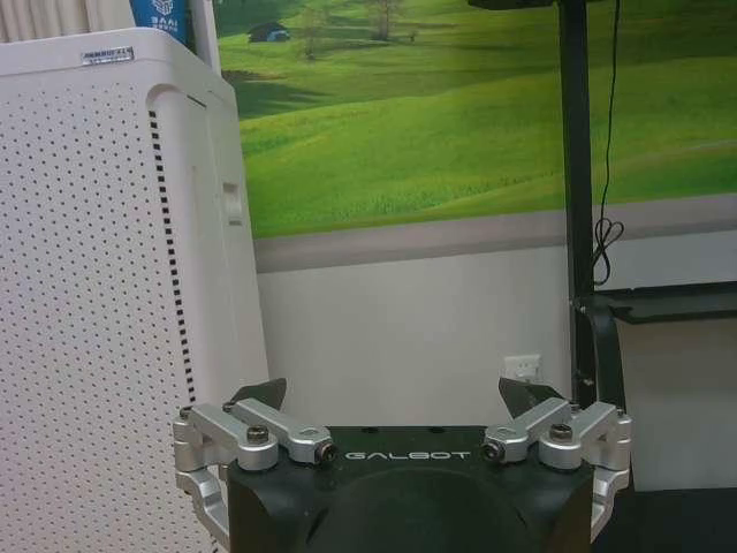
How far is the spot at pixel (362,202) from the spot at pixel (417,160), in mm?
156 mm

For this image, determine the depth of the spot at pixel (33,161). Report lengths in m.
0.587 m

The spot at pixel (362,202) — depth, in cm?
104.5 cm

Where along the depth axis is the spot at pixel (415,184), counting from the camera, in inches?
40.6 in

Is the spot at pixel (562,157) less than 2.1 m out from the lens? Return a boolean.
true

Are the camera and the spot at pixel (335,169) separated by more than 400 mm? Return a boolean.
true

